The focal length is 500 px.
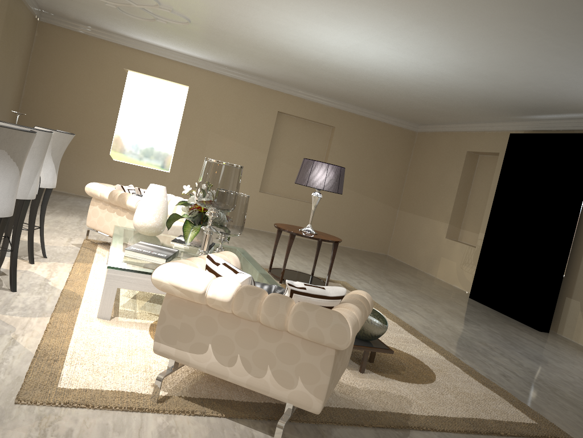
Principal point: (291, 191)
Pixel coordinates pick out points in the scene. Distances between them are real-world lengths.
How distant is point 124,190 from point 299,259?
8.62 feet

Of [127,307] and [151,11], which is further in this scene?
[151,11]

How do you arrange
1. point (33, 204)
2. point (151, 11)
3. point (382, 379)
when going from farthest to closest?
1. point (151, 11)
2. point (33, 204)
3. point (382, 379)

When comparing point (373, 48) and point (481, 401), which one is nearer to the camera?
point (481, 401)

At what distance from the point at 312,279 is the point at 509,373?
197cm

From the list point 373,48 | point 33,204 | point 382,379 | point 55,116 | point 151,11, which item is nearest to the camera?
point 382,379

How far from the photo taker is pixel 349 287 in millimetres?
5198

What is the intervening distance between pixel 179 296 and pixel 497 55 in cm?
342

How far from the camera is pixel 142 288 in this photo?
278cm

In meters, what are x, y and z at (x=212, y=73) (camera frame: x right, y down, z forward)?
(-1.21, -1.81, 7.71)

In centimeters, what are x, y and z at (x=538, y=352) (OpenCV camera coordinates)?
(215, 140, 439)

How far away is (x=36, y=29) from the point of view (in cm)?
693

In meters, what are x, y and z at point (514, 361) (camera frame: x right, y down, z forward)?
(1.73, 1.31, 3.92)

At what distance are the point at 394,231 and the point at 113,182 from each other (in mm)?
4780

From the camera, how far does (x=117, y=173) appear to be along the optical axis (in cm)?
745

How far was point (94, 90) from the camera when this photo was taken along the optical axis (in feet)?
23.7

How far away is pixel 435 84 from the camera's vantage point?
569cm

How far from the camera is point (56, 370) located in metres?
2.07

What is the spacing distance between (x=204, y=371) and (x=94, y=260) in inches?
88.0

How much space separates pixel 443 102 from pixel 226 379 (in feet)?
17.7

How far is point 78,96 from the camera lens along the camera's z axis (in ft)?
23.6

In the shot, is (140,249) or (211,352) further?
(140,249)

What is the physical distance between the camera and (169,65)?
7.51m
